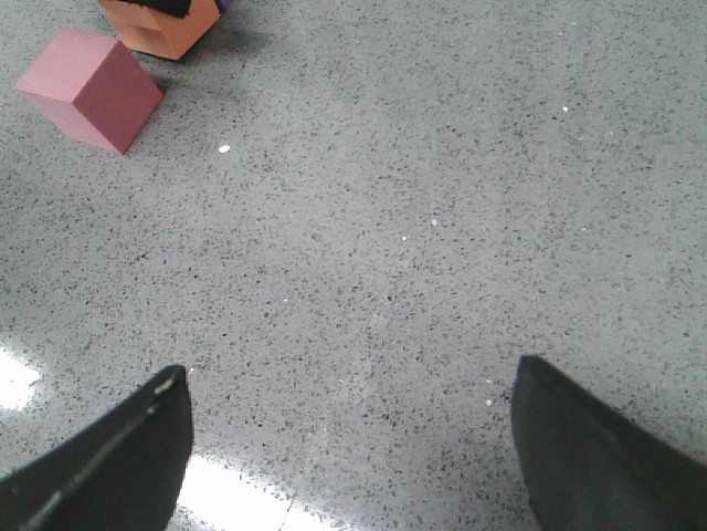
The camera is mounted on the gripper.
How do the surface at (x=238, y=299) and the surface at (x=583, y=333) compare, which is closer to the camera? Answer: surface at (x=583, y=333)
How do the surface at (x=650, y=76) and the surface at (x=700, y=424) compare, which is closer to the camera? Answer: surface at (x=700, y=424)
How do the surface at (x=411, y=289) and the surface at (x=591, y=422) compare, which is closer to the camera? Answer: surface at (x=591, y=422)
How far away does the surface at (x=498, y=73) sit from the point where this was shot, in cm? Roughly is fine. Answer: 37
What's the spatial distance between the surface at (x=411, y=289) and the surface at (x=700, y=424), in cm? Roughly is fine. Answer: 15
